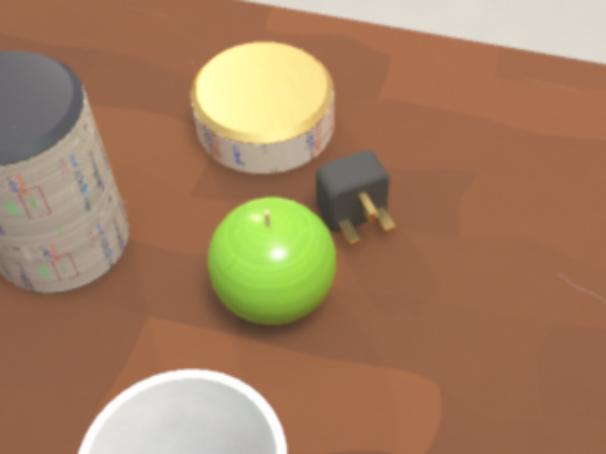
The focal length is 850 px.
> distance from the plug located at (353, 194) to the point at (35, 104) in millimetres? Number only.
166
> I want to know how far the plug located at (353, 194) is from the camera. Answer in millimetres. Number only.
465
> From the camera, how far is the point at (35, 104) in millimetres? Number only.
401
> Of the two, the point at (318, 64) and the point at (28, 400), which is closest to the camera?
point at (28, 400)
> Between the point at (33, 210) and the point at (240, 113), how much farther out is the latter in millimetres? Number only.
88
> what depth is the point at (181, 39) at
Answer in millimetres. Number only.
594
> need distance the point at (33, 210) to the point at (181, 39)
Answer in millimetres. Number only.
223
